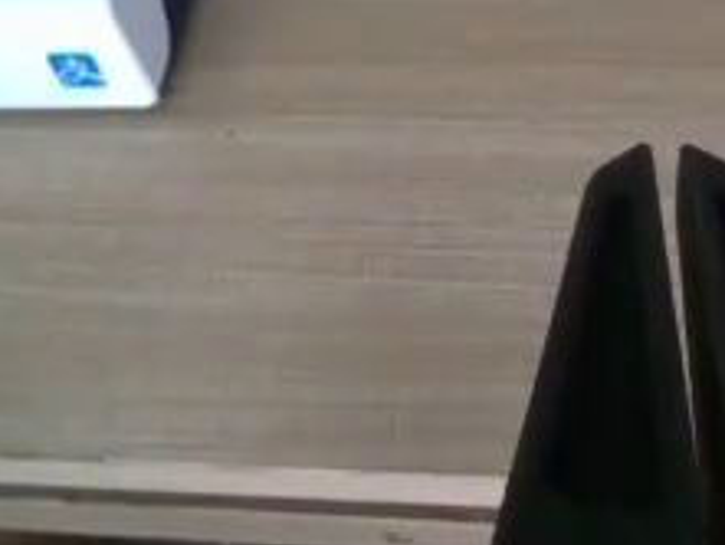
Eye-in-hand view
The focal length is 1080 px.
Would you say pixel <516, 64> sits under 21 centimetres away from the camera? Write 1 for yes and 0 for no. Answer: 0
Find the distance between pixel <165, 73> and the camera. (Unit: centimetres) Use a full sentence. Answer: From the viewpoint of this photo, pixel <165, 73> is 43.6 centimetres away.
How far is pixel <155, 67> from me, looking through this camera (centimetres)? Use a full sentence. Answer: The camera sees pixel <155, 67> at a depth of 42.5 centimetres.
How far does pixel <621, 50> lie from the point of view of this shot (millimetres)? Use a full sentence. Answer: The z-distance from the camera to pixel <621, 50> is 400 millimetres.
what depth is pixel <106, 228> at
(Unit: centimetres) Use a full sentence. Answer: The z-distance from the camera to pixel <106, 228> is 40.2 centimetres.
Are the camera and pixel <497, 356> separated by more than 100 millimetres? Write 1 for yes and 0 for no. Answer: 1
